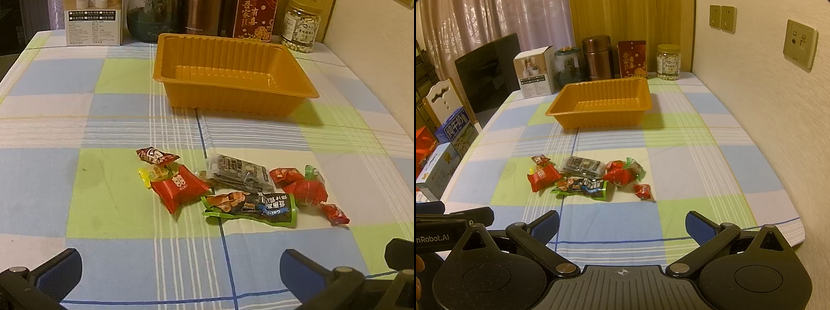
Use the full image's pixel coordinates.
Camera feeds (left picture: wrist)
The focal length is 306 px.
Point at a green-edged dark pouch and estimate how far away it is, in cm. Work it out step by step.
Location: (251, 209)
Endpoints: (202, 200), (296, 211)
Size in pixels = √((296 − 202)² + (211 − 200)²) = 95 px
Real size ≈ 11.2 cm
Depth = focal length × real size / size in pixels = 306 × 11.2 / 95 = 36.1 cm
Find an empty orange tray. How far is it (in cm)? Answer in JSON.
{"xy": [232, 59], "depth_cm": 59.6}
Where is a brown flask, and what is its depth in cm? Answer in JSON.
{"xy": [204, 0], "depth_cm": 62.2}
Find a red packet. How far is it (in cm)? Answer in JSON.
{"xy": [256, 12], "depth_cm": 65.6}
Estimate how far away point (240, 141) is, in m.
0.45
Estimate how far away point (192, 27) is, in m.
0.68
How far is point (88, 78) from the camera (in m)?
0.54
